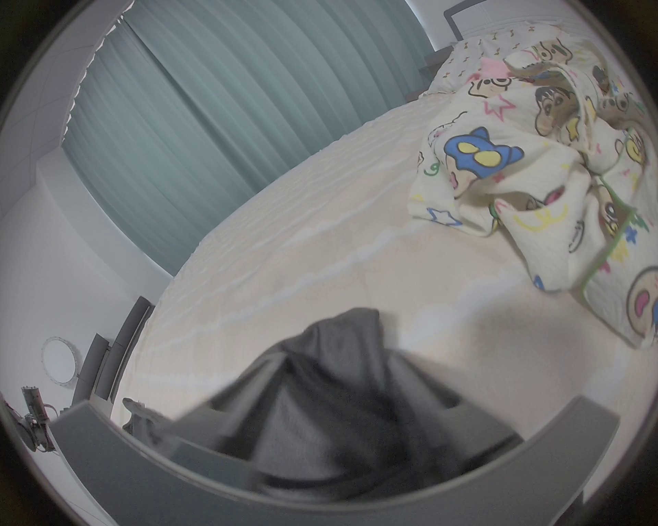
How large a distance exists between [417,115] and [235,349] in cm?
66.8

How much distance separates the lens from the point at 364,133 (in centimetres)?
54.1

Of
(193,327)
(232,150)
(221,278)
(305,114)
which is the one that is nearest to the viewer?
(193,327)

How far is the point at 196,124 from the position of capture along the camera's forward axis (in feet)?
2.853

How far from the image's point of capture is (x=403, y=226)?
0.139 m

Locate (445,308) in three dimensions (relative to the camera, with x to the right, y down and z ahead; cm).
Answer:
(6.2, 2.4, 8.3)

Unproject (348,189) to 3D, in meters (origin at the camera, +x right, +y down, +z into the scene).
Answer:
(0.028, -0.105, 0.245)

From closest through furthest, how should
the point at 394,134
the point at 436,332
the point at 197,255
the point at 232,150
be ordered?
the point at 436,332 → the point at 394,134 → the point at 197,255 → the point at 232,150

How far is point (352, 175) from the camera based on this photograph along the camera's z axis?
28.5cm

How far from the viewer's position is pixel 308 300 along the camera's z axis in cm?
14.2

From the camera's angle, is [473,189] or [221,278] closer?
[473,189]

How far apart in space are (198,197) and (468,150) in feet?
5.700

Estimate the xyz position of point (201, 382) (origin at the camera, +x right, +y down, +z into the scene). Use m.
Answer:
(-0.138, 0.128, 0.143)

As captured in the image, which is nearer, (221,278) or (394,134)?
(221,278)

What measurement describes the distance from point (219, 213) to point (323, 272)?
1591 millimetres

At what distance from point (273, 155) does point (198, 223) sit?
0.973 metres

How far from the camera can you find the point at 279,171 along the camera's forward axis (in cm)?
117.0

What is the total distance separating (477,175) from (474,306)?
2.80 inches

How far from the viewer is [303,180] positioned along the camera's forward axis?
46.2 cm

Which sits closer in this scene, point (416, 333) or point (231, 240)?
point (416, 333)

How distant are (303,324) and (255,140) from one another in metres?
1.338

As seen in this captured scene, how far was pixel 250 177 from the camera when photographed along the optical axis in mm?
1181

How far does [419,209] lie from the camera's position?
13.2 cm
